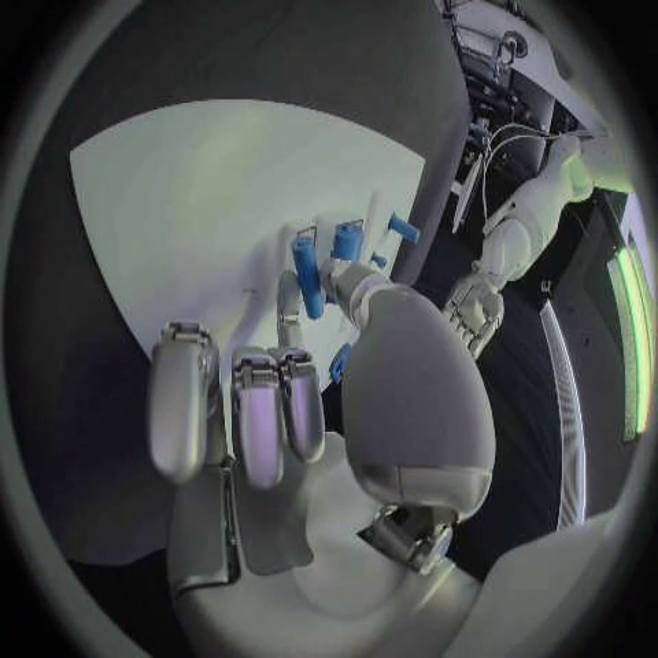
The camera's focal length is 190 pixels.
Note to self: check how much farther the surface at 340,152 is from the camera than the surface at 240,144.

Looks like 5 cm.

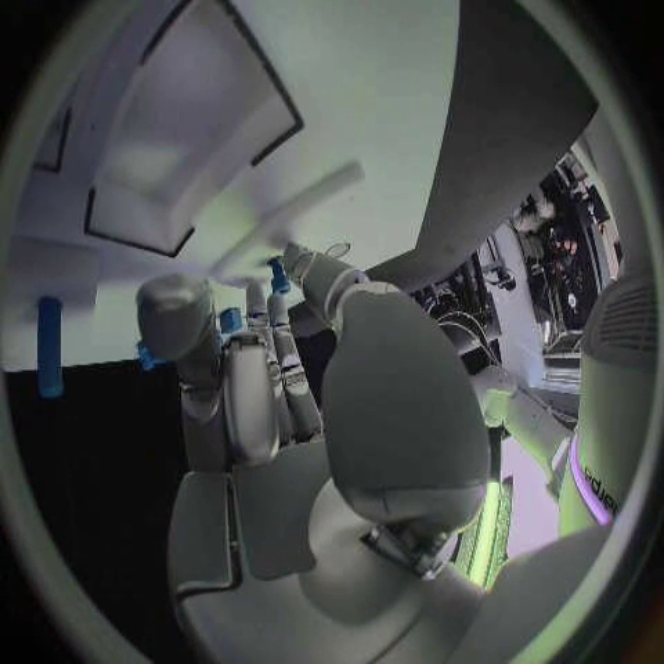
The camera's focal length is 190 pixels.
Note to self: check how much farther the surface at 421,260 is from the camera than the surface at 309,184.

Looks like 21 cm.

